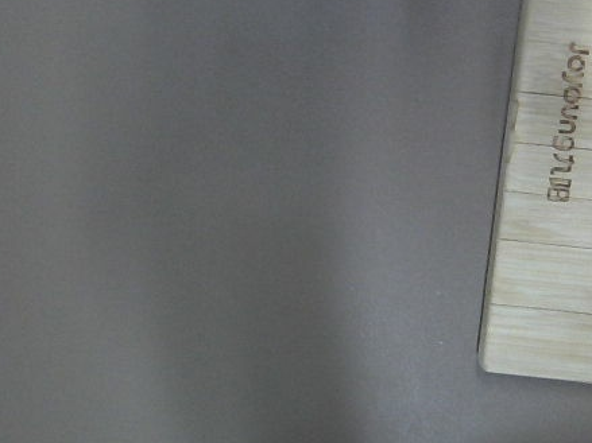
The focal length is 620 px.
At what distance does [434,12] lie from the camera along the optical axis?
0.946 feet

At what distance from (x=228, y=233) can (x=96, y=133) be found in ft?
0.270

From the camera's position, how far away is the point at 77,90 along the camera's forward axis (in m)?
0.317

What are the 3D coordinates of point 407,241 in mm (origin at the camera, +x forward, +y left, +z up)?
(305, -55, -10)

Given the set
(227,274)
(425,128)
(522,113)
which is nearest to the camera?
(522,113)

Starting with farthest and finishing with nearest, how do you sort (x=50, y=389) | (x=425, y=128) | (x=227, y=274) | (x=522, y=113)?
(x=50, y=389) > (x=227, y=274) > (x=425, y=128) > (x=522, y=113)

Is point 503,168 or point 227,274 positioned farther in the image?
point 227,274

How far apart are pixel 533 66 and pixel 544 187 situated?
0.055 m

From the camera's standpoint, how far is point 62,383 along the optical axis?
1.114ft

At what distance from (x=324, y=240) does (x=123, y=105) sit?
120 millimetres

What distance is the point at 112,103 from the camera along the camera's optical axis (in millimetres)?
315

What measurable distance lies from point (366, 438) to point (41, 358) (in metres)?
0.174

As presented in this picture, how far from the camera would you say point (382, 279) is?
309 millimetres

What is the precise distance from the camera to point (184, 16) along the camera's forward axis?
12.00 inches

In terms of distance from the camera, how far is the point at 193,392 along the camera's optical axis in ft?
1.085

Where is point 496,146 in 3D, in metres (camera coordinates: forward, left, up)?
(0.293, -0.097, 0.036)

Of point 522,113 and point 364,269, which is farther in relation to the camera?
point 364,269

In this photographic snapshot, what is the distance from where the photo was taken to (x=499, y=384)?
0.308 meters

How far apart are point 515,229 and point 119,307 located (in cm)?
20.2

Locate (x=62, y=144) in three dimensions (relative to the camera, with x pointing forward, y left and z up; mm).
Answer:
(322, 116, 39)

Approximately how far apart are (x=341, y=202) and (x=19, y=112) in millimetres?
167

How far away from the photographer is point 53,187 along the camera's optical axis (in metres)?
0.325

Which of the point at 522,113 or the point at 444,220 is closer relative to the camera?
the point at 522,113
